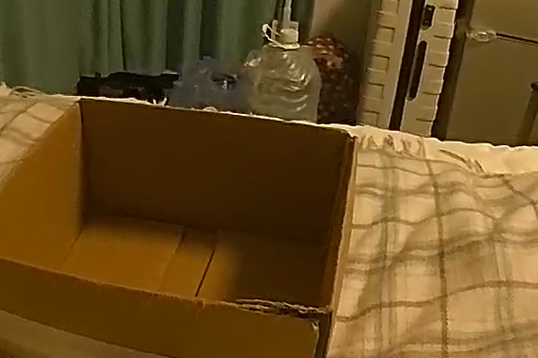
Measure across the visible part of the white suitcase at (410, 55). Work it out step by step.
Real size ≈ 28.9 cm
Edge pixels: (366, 48), (448, 62)
Apparent size = √((448 - 366)² + (62 - 48)²) = 83 px
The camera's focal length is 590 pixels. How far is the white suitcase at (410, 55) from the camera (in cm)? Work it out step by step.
Depth = focal length · real size / apparent size = 590 · 28.9 / 83 = 205.4 cm
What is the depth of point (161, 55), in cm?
240.2
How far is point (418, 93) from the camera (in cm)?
201.8
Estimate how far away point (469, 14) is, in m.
1.90
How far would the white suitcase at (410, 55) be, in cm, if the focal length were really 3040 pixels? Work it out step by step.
Depth = focal length · real size / apparent size = 3040 · 28.9 / 83 = 1058.5 cm
